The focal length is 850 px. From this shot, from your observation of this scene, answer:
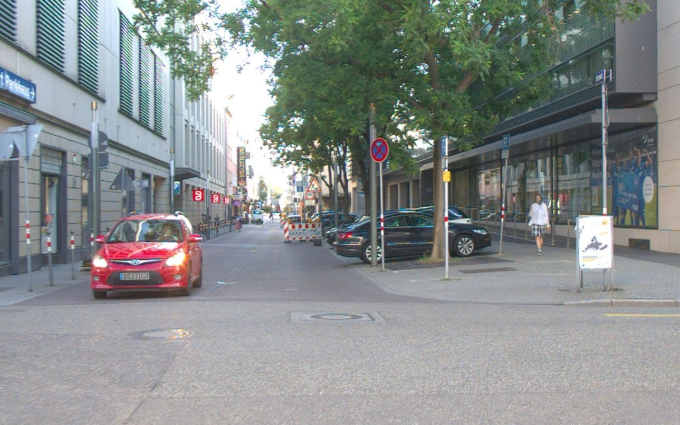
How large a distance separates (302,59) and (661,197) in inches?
411

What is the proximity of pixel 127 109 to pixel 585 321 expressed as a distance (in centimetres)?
3006

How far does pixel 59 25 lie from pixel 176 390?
21620 millimetres

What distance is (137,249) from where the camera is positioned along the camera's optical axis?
49.9 ft

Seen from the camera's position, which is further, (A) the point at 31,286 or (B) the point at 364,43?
(B) the point at 364,43

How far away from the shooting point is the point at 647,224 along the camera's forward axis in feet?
80.0

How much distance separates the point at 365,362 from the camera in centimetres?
810

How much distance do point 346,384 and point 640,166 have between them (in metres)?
19.2

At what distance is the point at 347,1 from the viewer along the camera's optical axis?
48.3 ft

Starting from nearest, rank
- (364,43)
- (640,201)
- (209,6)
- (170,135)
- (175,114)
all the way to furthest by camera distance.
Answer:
(209,6)
(364,43)
(640,201)
(170,135)
(175,114)

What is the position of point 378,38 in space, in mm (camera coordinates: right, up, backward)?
(1083, 4668, -23955)

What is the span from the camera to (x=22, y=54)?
73.3ft

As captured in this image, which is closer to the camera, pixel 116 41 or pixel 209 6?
pixel 209 6

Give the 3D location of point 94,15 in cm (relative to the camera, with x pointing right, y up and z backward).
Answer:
(-905, 692, -3110)

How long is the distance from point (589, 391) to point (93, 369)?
443cm

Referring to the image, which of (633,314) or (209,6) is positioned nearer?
(633,314)

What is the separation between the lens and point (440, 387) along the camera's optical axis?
7144 mm

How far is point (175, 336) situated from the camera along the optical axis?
9817 mm

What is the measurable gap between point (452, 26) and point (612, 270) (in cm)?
611

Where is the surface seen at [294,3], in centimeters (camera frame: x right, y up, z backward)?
(-85, 371, -1579)

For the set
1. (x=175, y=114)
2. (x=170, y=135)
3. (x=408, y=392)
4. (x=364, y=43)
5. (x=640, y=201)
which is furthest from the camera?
(x=175, y=114)

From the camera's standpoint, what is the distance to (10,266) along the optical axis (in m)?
21.7

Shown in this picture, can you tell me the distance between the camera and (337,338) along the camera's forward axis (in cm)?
948
